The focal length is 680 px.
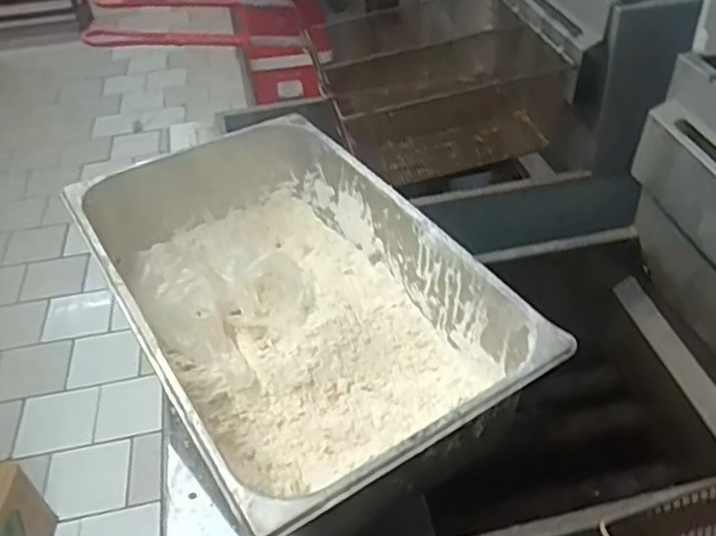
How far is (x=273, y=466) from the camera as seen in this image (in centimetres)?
67.3

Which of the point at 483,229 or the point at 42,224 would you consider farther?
the point at 42,224

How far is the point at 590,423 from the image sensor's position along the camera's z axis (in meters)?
0.96

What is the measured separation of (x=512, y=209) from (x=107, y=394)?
1.26m

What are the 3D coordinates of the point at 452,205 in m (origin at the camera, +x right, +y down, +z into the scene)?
(0.138, -0.091, 0.991)

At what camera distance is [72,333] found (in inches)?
76.54

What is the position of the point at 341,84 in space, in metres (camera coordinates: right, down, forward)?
(-0.025, -0.289, 1.077)

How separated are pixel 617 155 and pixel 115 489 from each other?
1.31 m

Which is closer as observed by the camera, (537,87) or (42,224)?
(537,87)

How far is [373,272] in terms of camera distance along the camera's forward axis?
831 mm

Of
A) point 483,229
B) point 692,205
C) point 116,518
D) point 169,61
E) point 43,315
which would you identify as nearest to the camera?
point 692,205

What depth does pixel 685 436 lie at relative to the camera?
920 mm

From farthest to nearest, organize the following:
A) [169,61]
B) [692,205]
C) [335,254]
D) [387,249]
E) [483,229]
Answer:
1. [169,61]
2. [483,229]
3. [335,254]
4. [387,249]
5. [692,205]

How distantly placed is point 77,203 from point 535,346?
51.0 cm

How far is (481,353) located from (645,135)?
0.31m

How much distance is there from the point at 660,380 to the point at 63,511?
130.3 centimetres

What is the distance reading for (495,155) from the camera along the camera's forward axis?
1.02 meters

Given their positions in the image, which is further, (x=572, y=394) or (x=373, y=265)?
(x=572, y=394)

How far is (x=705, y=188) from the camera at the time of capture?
69.3 cm

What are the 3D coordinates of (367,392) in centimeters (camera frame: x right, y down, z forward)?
(1.0, 13.3, 73.0)

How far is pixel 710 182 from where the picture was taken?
2.240ft

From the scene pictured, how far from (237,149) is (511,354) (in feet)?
1.43

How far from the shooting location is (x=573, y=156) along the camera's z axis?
102.7cm
